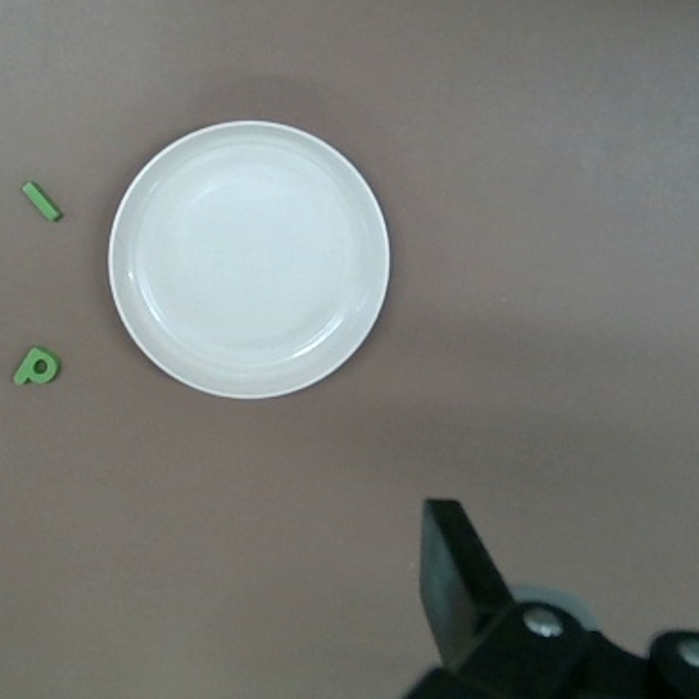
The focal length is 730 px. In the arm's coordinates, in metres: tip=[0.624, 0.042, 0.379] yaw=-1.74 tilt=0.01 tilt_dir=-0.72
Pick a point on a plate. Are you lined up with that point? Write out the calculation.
Plate: pixel (250, 254)
Going straight down, the gripper lands at: (238, 276)
Error right in the image ≈ 0.009 m
Error up in the image ≈ 0.017 m
Image right, in the arm's axes = (cos(yaw), sin(yaw)) = (cos(-1.74), sin(-1.74)) = (-0.168, -0.986)
Image up, in the arm's axes = (-sin(yaw), cos(yaw)) = (0.986, -0.168)
Move = error right × image right + error up × image up = 0.009 × (-0.168, -0.986) + 0.017 × (0.986, -0.168) = (0.015, -0.012) m
Target = tip + move = (0.624, 0.042) + (0.015, -0.012) = (0.639, 0.030) m
Length of the move = √(0.015² + (-0.012)²) = 0.019 m
Lined up (within 0.02 m)? 0.019 < 0.02, so yes
